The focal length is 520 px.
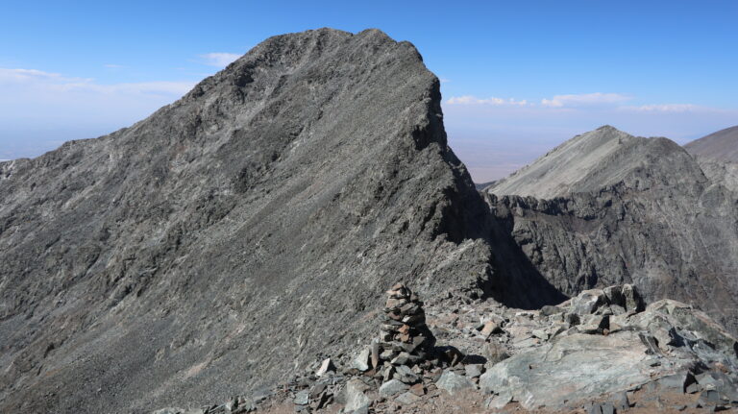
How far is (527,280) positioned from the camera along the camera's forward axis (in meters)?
41.6

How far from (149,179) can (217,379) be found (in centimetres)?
3380

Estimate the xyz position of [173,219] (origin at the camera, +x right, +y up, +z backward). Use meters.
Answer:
(-17.86, -1.14, -47.53)

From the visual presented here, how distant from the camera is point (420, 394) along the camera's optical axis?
1289cm

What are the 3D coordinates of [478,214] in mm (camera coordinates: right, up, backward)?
(7677, -541, -36625)

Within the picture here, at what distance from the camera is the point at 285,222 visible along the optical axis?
37.7 m

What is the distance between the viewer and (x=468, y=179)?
39.4 m

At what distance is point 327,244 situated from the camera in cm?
3244

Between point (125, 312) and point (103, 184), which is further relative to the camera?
point (103, 184)

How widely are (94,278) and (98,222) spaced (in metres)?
9.68

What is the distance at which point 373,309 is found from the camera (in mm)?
23656

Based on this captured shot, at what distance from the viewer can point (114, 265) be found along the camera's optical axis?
148ft

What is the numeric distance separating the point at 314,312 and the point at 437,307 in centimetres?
865

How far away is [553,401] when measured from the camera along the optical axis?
10.9 meters

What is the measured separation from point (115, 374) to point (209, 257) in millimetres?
10476

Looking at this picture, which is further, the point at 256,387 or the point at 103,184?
the point at 103,184

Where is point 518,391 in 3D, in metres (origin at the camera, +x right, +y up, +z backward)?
(3.33, -4.11, -11.59)

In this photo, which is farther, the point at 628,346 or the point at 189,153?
the point at 189,153

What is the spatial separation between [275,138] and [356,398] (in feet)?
130

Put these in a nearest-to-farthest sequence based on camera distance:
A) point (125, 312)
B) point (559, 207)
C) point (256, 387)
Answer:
point (256, 387)
point (125, 312)
point (559, 207)

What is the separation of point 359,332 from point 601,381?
1080cm

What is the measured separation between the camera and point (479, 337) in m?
16.0

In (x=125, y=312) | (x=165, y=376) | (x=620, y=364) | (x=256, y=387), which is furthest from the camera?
(x=125, y=312)
